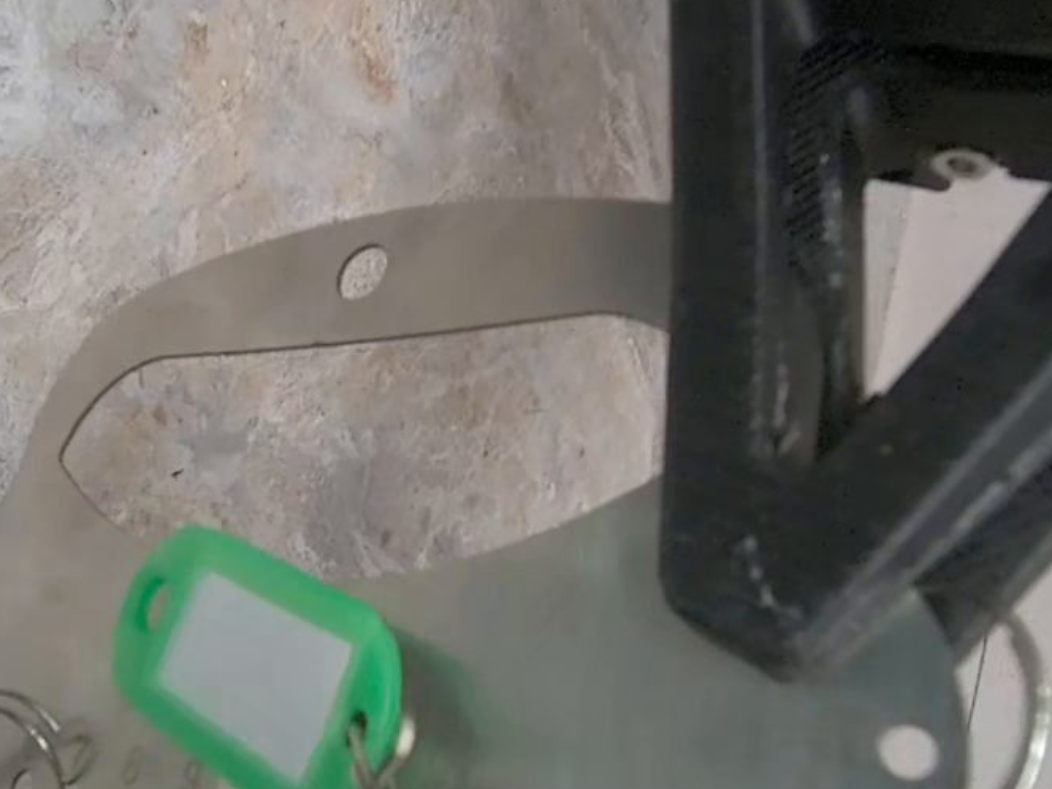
how long the bright green plastic key tag is (inches)? Digits only.

1.3

If I'm looking through this camera, how far away is the bright green plastic key tag (inches)? Digits only.

4.3

